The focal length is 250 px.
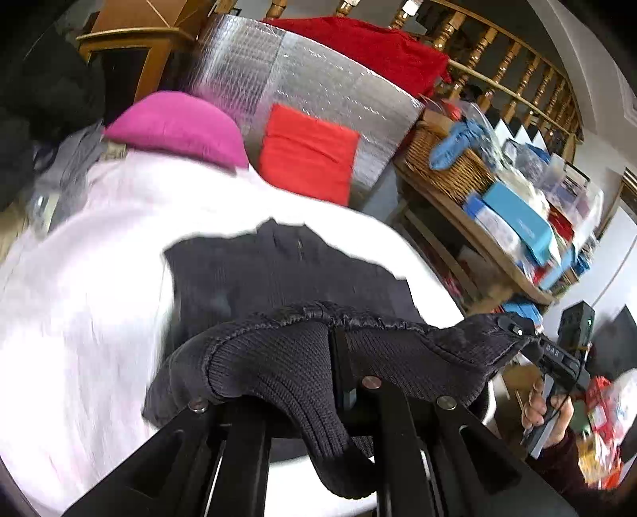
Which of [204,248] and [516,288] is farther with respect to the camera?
[516,288]

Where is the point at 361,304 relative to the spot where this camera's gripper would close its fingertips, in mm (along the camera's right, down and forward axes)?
(88, 28, 347)

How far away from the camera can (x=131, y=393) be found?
0.669 ft

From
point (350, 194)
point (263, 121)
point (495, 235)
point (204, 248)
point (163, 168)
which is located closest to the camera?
point (204, 248)

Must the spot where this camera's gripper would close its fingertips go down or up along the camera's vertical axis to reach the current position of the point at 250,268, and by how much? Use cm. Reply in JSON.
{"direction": "up", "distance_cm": 4.3}

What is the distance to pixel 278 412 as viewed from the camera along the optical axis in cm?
7.4

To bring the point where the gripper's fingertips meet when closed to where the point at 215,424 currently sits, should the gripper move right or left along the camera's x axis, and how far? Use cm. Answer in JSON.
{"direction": "left", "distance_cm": 3.4}

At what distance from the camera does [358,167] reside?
1.11m

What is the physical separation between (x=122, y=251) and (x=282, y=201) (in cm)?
49.0

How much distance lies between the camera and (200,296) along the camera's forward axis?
0.32 metres

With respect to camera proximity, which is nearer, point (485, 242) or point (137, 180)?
point (137, 180)

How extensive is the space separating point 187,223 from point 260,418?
509mm

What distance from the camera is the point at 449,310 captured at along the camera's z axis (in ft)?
2.31

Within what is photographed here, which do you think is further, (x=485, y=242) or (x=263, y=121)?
(x=263, y=121)

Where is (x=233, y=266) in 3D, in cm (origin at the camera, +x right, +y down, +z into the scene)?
(-14.5, -1.2, 41.0)

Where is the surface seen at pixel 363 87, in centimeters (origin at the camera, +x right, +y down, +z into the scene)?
(20.1, -80.6, 82.2)

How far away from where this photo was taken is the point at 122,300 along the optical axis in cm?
27.7

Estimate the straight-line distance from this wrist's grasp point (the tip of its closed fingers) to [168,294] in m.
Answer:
0.30

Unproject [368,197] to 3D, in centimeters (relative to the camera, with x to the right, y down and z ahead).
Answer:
(28.8, -41.7, 129.2)

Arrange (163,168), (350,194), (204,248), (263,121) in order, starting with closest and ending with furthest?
(204,248) → (163,168) → (263,121) → (350,194)

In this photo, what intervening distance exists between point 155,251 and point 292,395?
41.6cm

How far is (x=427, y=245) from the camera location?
1.19 meters

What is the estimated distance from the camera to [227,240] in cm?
45.0

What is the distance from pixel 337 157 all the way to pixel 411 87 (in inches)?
20.88

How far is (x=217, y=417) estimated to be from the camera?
6.8 cm

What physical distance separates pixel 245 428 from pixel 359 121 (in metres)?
1.17

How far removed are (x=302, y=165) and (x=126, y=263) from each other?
71.9 centimetres
